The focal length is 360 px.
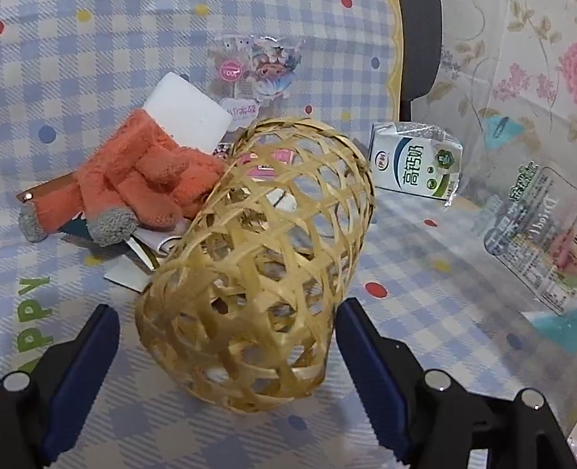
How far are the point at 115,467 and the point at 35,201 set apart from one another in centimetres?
19.0

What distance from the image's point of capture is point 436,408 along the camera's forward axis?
0.073m

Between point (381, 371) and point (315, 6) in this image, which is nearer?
point (381, 371)

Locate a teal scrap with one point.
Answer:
(572, 328)

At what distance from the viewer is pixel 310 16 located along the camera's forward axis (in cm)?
33.6

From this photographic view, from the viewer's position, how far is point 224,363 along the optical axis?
10.6 cm

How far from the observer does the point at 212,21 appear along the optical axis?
11.08 inches

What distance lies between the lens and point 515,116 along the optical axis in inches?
19.74

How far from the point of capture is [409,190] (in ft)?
1.296

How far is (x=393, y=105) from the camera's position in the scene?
0.452 meters

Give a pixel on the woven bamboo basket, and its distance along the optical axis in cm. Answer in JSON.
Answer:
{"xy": [263, 263], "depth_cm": 11.3}

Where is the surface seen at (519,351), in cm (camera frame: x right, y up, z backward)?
(16.0, -7.9, -20.2)

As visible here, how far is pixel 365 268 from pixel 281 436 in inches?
5.67

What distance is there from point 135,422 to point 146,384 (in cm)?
1.9

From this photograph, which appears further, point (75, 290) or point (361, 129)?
point (361, 129)

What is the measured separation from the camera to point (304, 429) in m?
0.136

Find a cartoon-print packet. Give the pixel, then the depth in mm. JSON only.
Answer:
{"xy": [257, 66], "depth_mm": 296}

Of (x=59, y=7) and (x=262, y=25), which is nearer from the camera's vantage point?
(x=59, y=7)

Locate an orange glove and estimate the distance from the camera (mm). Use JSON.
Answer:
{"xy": [139, 180], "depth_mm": 191}

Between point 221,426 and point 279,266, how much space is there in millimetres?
72

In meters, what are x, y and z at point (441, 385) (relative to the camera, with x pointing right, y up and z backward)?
(0.039, -0.037, -0.080)
